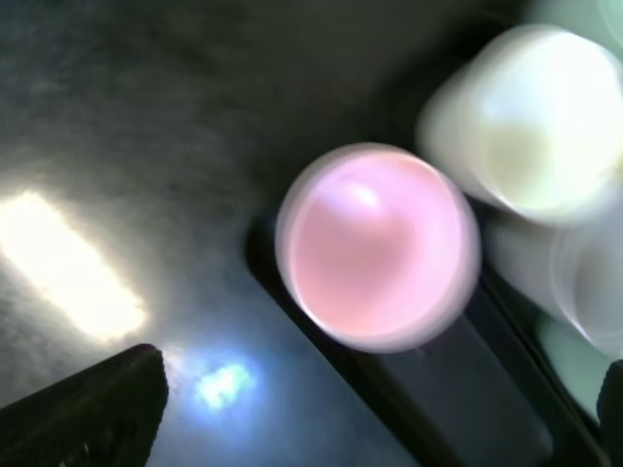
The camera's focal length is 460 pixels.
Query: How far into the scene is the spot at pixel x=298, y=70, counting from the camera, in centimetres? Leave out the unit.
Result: 25.5
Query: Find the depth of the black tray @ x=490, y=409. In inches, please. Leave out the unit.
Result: 11.3
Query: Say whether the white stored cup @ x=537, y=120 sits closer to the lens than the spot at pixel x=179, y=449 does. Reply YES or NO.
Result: YES
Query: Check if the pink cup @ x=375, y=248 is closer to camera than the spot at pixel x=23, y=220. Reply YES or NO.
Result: YES
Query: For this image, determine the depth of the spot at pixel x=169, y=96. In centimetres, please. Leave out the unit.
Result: 24.7
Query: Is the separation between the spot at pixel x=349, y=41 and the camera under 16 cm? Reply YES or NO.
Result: NO
